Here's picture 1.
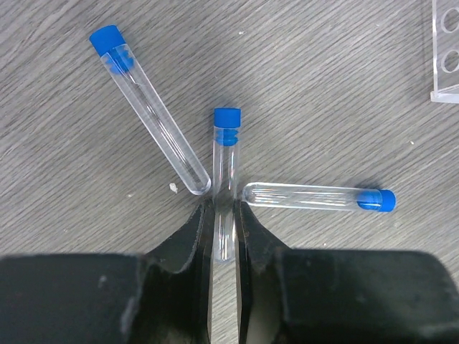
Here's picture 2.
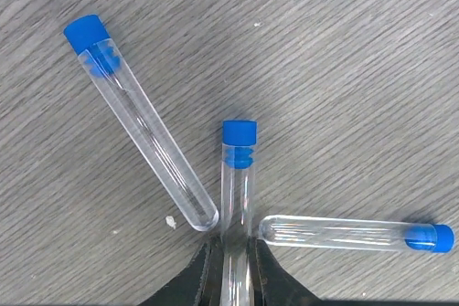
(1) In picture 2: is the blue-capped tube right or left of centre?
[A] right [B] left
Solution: [B]
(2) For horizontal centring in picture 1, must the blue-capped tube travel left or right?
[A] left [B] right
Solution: [B]
